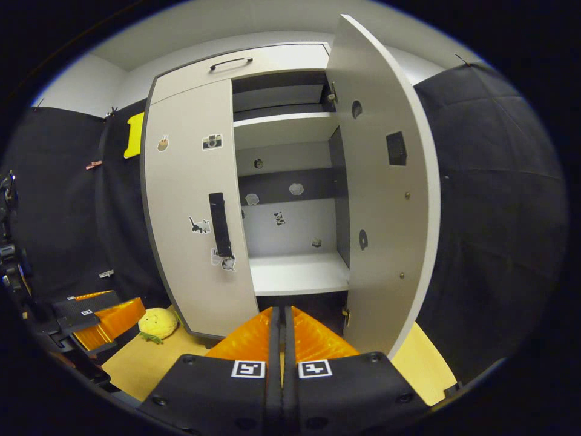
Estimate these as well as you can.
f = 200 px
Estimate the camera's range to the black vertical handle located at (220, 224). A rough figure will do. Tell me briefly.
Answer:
Looks like 336 millimeters.
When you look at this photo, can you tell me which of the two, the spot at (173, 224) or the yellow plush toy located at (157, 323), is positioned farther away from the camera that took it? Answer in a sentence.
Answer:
The yellow plush toy located at (157, 323) is further.
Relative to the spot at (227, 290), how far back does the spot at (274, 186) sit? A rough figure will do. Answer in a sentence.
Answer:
The spot at (274, 186) is 234 millimeters farther back.
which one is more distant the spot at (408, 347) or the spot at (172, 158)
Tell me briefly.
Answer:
The spot at (408, 347), I'd say.
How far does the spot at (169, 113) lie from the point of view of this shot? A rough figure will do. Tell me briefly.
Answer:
302 millimeters.
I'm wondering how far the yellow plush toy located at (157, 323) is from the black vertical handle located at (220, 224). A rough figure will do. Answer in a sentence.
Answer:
My estimate is 575 millimeters.
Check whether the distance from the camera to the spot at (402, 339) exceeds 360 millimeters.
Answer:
no
